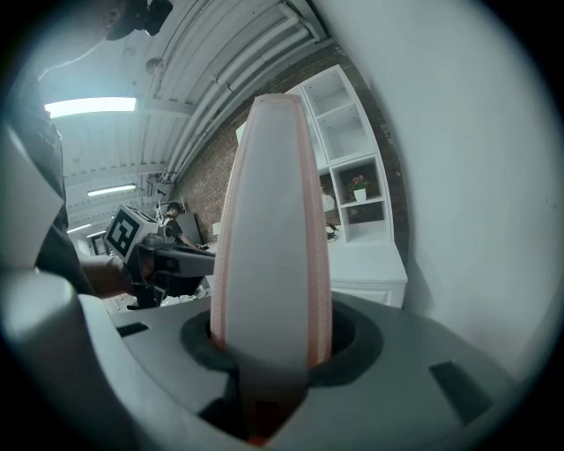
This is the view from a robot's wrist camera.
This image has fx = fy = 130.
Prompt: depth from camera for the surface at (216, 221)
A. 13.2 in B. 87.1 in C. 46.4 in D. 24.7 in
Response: B. 87.1 in

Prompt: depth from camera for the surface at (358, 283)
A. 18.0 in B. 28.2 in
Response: A. 18.0 in

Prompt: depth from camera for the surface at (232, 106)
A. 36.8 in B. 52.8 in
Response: B. 52.8 in

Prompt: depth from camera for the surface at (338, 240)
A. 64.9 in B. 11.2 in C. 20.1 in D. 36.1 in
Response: D. 36.1 in

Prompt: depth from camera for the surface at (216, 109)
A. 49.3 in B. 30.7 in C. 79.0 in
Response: A. 49.3 in

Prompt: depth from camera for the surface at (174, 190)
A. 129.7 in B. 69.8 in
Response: A. 129.7 in

